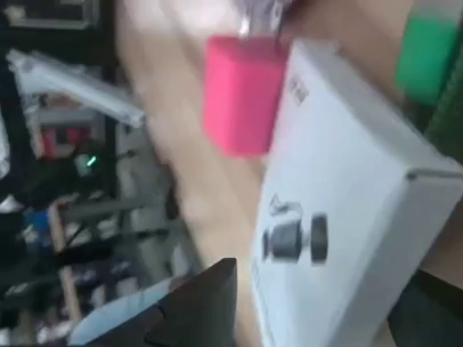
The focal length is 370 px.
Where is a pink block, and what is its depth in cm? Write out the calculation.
Location: (246, 61)
Edge pixels: (242, 156), (248, 38)
Apparent size = √((248 − 242)² + (156 − 38)²) = 118 px
Physical size ≈ 4.3 cm
Depth = focal length × physical size ÷ apparent size = 370 × 4.3 ÷ 118 = 13.5 cm
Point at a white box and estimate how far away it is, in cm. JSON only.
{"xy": [363, 187], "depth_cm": 7.8}
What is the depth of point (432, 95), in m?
0.087
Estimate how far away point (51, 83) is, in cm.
38.7
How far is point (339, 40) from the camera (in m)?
0.122
